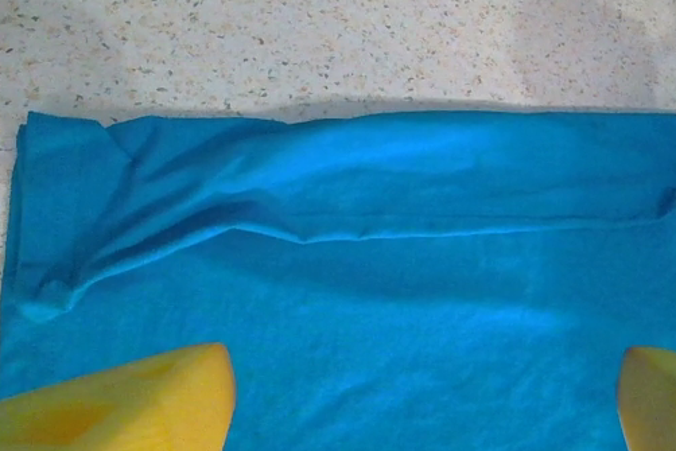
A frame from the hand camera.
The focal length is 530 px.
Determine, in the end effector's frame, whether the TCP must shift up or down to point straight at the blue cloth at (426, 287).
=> down
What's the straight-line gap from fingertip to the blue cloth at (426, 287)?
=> 19.6 cm
